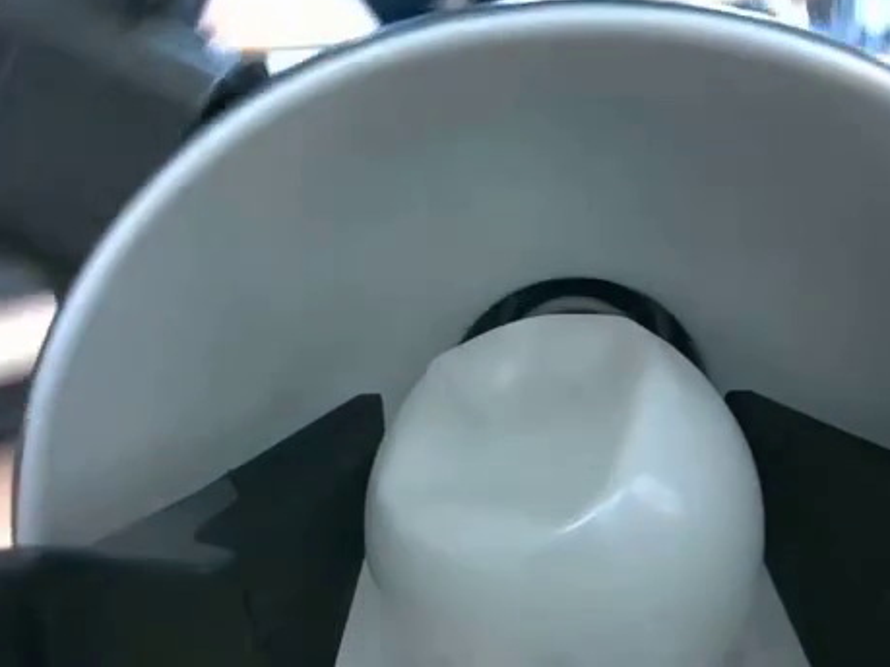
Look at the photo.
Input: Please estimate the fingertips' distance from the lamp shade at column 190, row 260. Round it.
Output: The gap between the jaw tips and the lamp shade at column 190, row 260 is about 0.07 meters.
